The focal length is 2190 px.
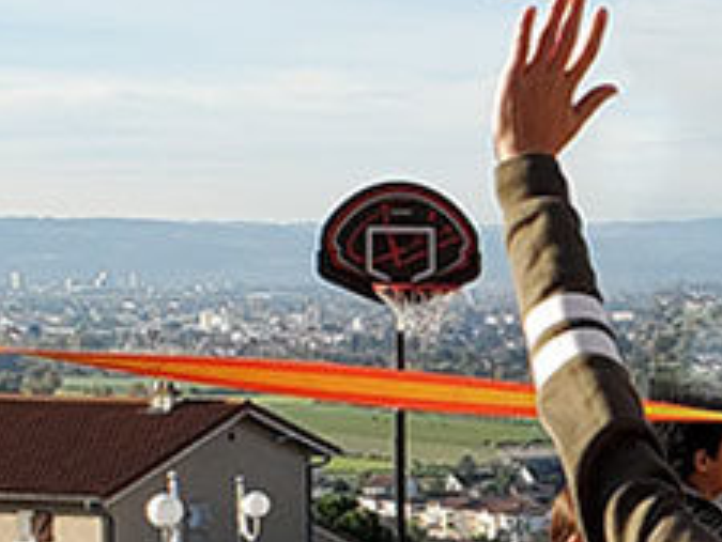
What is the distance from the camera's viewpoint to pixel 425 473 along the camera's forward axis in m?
53.0

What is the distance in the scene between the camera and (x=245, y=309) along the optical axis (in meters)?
77.5

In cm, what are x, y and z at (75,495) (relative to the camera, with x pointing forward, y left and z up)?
(6055, 762, -609)

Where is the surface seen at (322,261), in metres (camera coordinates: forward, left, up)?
(14.25, 0.24, 0.06)

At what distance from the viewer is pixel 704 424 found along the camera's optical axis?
529 centimetres

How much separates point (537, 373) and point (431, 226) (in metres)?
11.6

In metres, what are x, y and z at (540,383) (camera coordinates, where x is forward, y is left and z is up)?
(2.54, -0.21, -0.13)

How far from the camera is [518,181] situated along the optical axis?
267 centimetres

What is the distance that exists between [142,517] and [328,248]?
47117mm

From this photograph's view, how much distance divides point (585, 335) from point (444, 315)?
11.8 metres

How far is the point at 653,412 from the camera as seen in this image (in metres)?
4.88

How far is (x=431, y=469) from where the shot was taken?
52759 millimetres

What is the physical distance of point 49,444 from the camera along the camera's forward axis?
63.6 m

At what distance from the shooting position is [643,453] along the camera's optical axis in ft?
8.28

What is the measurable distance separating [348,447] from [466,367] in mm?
41766

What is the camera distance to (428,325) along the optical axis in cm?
1423
